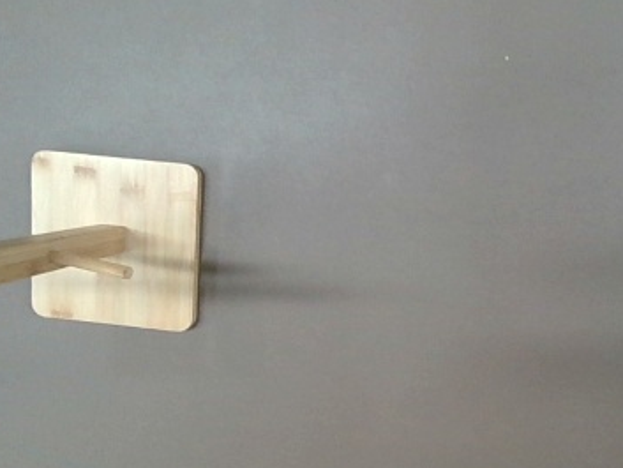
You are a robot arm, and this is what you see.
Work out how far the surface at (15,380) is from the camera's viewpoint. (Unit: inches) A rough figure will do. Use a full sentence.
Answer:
Measured from the camera, the surface at (15,380) is 29 in away.
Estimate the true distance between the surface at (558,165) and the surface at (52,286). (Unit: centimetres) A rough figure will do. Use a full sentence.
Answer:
The Euclidean distance from the surface at (558,165) to the surface at (52,286) measures 50 cm.
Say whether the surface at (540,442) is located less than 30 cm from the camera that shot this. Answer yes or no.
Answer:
no
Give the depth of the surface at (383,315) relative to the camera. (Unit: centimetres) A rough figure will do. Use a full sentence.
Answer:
The range from the camera to the surface at (383,315) is 65 cm.
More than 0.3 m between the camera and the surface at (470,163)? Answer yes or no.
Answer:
yes
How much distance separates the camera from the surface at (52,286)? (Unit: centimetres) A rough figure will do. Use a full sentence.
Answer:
Along the camera's viewing axis, the surface at (52,286) is 70 cm out.
